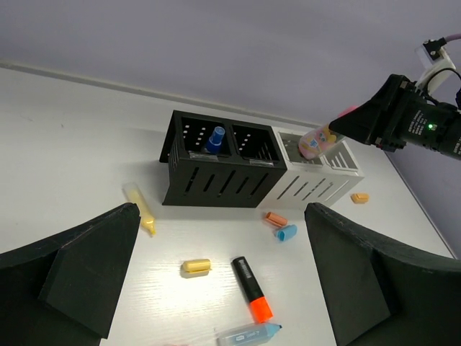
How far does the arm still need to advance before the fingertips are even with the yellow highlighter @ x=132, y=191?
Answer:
19.9 cm.
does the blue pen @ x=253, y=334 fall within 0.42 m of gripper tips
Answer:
Yep.
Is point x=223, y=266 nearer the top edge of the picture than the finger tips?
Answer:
Nope.
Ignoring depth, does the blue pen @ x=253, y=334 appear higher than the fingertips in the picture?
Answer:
Nope.
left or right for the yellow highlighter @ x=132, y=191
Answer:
Left.
